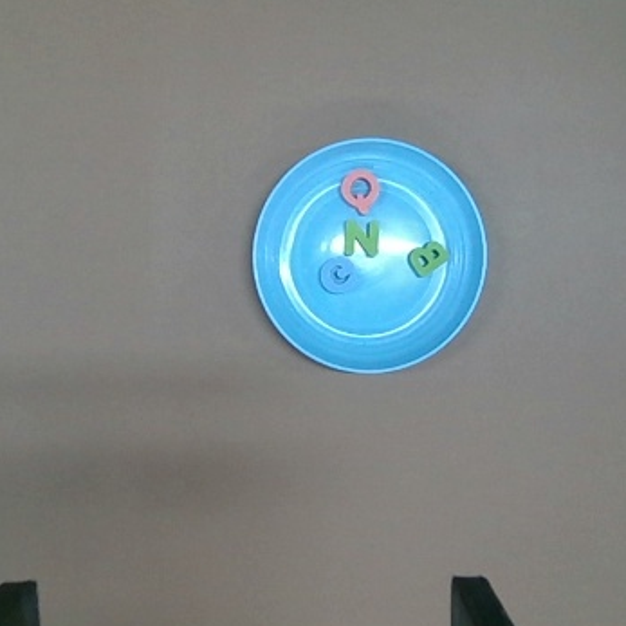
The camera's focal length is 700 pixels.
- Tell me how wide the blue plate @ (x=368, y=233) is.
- around 0.198 m
